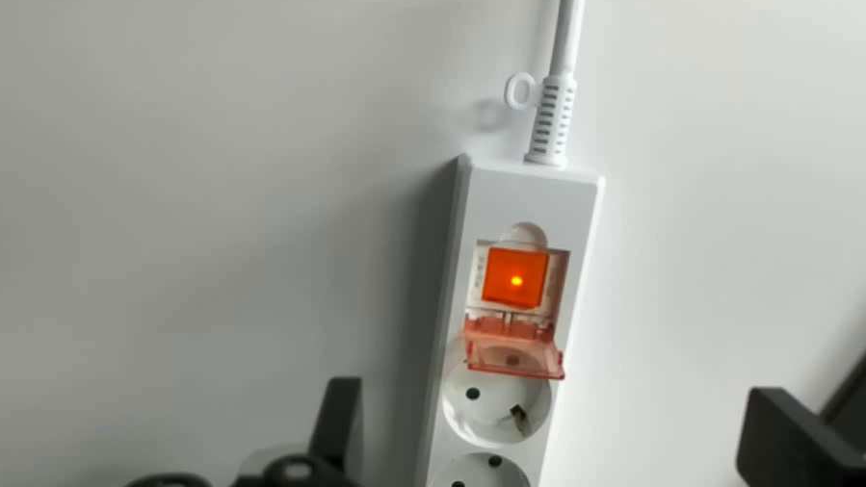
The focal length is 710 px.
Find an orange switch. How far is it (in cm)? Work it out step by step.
Location: (515, 275)
Opposite edges: (485, 273), (544, 282)
Size in pixels = √((544 − 485)² + (282 − 273)²) = 60 px
True size ≈ 2.1 cm
Depth = focal length × true size / size in pixels = 710 × 2.1 / 60 = 24.9 cm
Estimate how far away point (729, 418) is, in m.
0.306
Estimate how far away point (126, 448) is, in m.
0.308
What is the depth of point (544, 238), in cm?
24.2
